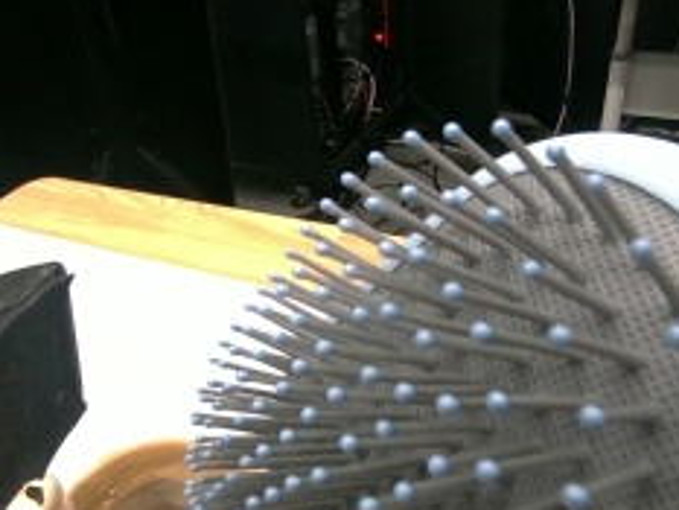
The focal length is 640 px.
Find the distance between the point at (546,62) and the camera.
(a) 0.7 m
(b) 0.3 m
(c) 1.5 m
(d) 0.1 m

c

Of the two, the point at (278,185) and the point at (173,234), which one is farther back?
(a) the point at (173,234)
(b) the point at (278,185)

b

The point at (173,234) and the point at (295,243): distance? (in meters)

0.1 m

